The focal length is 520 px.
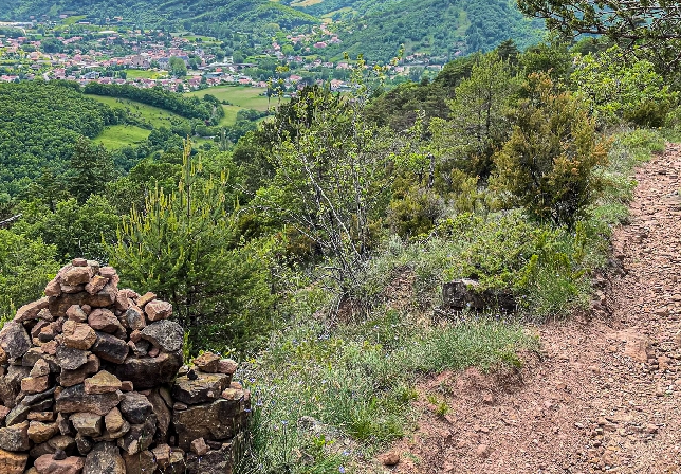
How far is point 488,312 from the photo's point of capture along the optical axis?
7146 mm

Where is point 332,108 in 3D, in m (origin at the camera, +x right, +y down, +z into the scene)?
(-0.12, -2.21, 9.02)

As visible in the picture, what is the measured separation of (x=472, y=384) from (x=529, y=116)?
18.8 ft

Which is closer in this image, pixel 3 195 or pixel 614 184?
pixel 614 184

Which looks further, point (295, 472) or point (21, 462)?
point (295, 472)

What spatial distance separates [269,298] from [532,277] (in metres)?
4.29

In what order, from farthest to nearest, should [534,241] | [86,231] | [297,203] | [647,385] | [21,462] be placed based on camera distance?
1. [86,231]
2. [297,203]
3. [534,241]
4. [647,385]
5. [21,462]

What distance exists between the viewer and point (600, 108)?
673 inches

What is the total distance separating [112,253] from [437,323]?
179 inches

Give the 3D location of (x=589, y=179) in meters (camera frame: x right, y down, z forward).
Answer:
(4.39, -1.01, 8.93)

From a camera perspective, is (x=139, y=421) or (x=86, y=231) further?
(x=86, y=231)

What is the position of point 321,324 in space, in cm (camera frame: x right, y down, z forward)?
(-28, 141, 852)

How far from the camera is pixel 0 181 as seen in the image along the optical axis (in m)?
60.1

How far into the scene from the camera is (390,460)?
442 centimetres

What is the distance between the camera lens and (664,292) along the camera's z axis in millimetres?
7326

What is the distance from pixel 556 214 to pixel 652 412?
14.9ft

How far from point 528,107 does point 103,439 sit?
9187 millimetres

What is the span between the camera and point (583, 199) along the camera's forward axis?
875 centimetres

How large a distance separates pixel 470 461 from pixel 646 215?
7.41 m

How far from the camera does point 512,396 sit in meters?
5.53

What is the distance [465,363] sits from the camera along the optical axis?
5.77 metres

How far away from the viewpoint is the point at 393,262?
32.5 feet

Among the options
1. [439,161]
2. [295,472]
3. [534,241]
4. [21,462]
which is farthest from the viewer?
[439,161]
